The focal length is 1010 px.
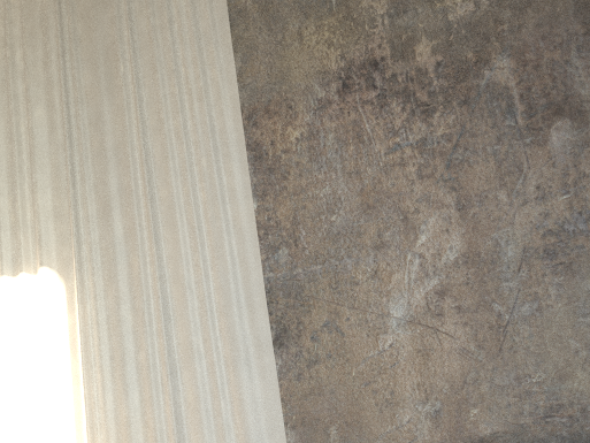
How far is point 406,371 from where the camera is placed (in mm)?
7798

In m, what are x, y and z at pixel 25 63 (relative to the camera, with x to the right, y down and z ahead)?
(-2.50, -1.46, 9.35)

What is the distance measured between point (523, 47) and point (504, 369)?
2.66 metres

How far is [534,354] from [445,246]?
1087 millimetres

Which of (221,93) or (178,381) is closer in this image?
(178,381)

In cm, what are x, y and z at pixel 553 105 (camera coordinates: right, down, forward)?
(205, -92, 819)

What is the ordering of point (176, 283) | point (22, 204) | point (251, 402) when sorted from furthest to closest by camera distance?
1. point (22, 204)
2. point (176, 283)
3. point (251, 402)

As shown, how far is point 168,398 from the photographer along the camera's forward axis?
26.2 ft

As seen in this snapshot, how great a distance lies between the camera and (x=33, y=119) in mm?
9152

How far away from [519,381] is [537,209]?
1352mm

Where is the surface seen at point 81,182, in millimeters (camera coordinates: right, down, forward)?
(-1888, -343, 8873)

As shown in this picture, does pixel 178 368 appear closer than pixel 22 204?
Yes

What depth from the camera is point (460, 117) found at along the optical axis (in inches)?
329

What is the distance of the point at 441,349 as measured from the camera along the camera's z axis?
7.79 meters

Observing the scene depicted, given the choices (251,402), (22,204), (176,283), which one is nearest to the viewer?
(251,402)

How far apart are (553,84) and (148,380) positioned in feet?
13.2

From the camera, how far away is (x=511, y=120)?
8235 millimetres

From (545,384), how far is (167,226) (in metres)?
3.32

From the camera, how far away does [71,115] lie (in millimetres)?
9122

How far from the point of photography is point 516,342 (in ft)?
25.1

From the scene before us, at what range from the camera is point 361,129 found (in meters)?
8.53

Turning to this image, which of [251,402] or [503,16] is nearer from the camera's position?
[251,402]

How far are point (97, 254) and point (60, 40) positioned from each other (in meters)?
2.12
